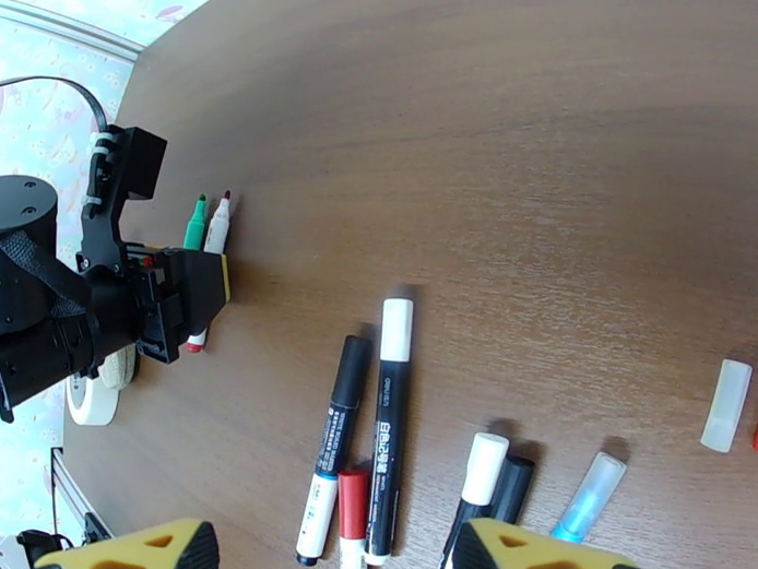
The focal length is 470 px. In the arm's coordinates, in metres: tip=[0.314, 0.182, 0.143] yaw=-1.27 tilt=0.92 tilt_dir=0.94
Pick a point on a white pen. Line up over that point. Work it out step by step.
White pen: pixel (220, 221)
Where the gripper would land: (524, 463)
Error right in the image ~ -0.224 m
Error up in the image ~ 0.171 m
Image right, in the arm's axes = (cos(yaw), sin(yaw)) = (cos(-1.27), sin(-1.27)) = (0.296, -0.955)
Image up, in the arm's axes = (-sin(yaw), cos(yaw)) = (0.955, 0.296)
Move = error right * image right + error up * image up = -0.224 * (0.296, -0.955) + 0.171 * (0.955, 0.296) = (0.097, 0.265) m
Target = tip + move = (0.314, 0.182) + (0.097, 0.265) = (0.411, 0.447) m
Length of the move = sqrt(0.097**2 + 0.265**2) = 0.282 m
Lined up to begin with (within 0.02 m)? 0.282 >= 0.02, so no
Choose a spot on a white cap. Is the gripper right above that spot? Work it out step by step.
White cap: pixel (489, 447)
Where the gripper would land: (524, 463)
Error right in the image ~ -0.016 m
Error up in the image ~ 0.008 m
Image right, in the arm's axes = (cos(yaw), sin(yaw)) = (cos(-1.27), sin(-1.27)) = (0.296, -0.955)
Image up, in the arm's axes = (-sin(yaw), cos(yaw)) = (0.955, 0.296)
Move = error right * image right + error up * image up = -0.016 * (0.296, -0.955) + 0.008 * (0.955, 0.296) = (0.003, 0.018) m
Target = tip + move = (0.314, 0.182) + (0.003, 0.018) = (0.317, 0.200) m
Length of the move = sqrt(0.003**2 + 0.018**2) = 0.018 m
Lined up (within 0.02 m)? 0.018 < 0.02, so yes
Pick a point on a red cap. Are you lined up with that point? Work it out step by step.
Red cap: pixel (353, 484)
Where the gripper would land: (524, 463)
Error right in the image ~ -0.095 m
Error up in the image ~ -0.015 m
Image right, in the arm's axes = (cos(yaw), sin(yaw)) = (cos(-1.27), sin(-1.27)) = (0.296, -0.955)
Image up, in the arm's axes = (-sin(yaw), cos(yaw)) = (0.955, 0.296)
Move = error right * image right + error up * image up = -0.095 * (0.296, -0.955) + (-0.015) * (0.955, 0.296) = (-0.042, 0.086) m
Target = tip + move = (0.314, 0.182) + (-0.042, 0.086) = (0.272, 0.268) m
Length of the move = sqrt((-0.042)**2 + 0.086**2) = 0.096 m
Lined up (within 0.02 m)? 0.096 >= 0.02, so no
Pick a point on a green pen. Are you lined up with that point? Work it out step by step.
Green pen: pixel (196, 233)
Where the gripper would land: (524, 463)
Error right in the image ~ -0.258 m
Error up in the image ~ 0.170 m
Image right, in the arm's axes = (cos(yaw), sin(yaw)) = (cos(-1.27), sin(-1.27)) = (0.296, -0.955)
Image up, in the arm's axes = (-sin(yaw), cos(yaw)) = (0.955, 0.296)
Move = error right * image right + error up * image up = -0.258 * (0.296, -0.955) + 0.170 * (0.955, 0.296) = (0.086, 0.297) m
Target = tip + move = (0.314, 0.182) + (0.086, 0.297) = (0.400, 0.479) m
Length of the move = sqrt(0.086**2 + 0.297**2) = 0.309 m
Lined up (within 0.02 m)? 0.309 >= 0.02, so no
